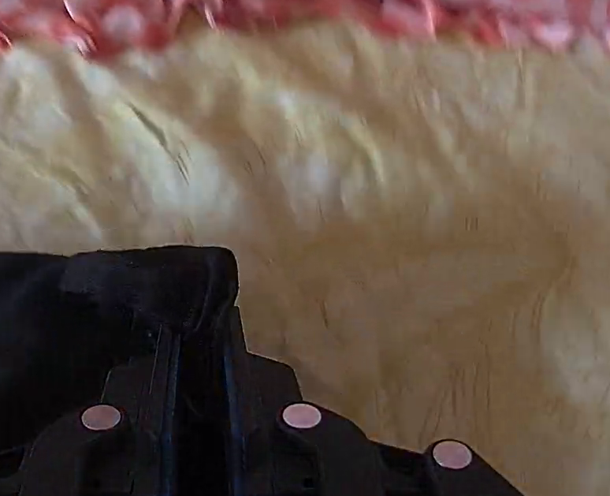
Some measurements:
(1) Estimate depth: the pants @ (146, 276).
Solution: 127 mm
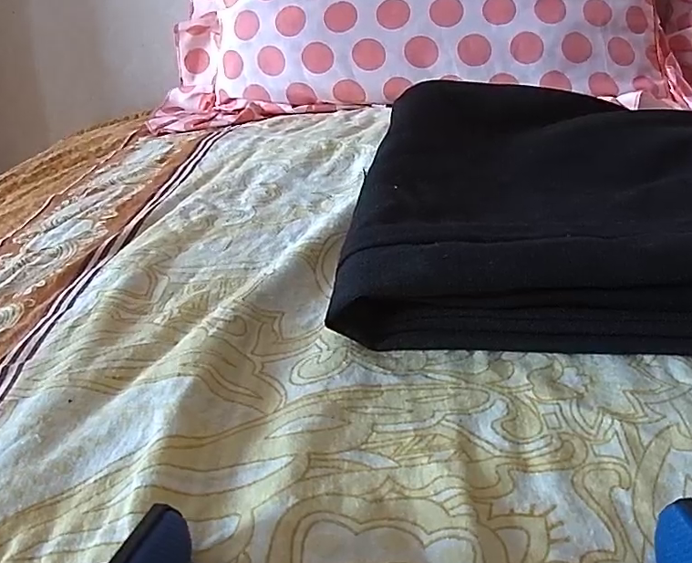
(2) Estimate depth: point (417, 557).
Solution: 107 mm
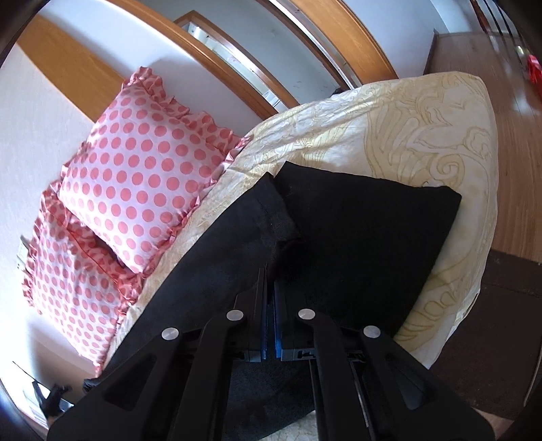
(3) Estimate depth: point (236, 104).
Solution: 688 mm
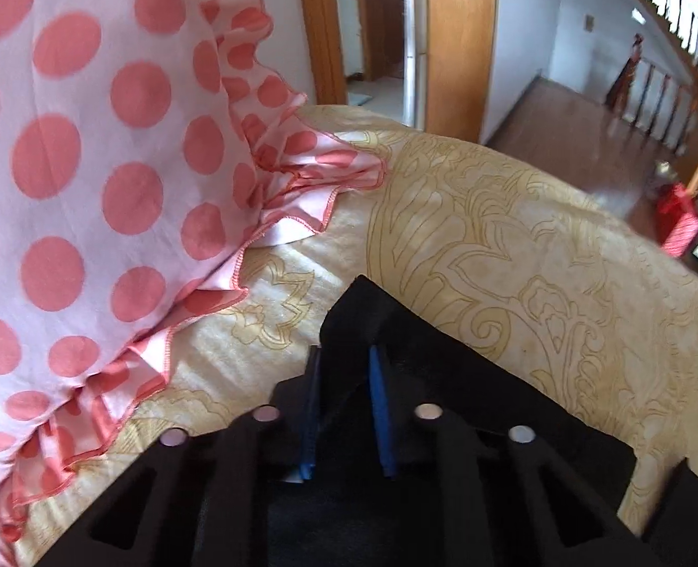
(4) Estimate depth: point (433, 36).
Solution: 979 mm
